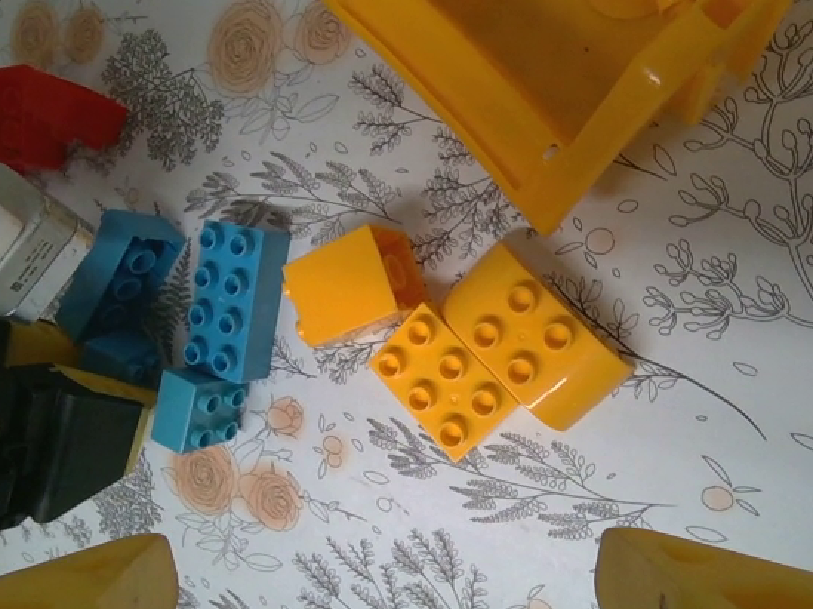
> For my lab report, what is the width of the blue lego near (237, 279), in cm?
Just about 3.5 cm.
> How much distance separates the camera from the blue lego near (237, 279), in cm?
The depth is 22.9 cm.
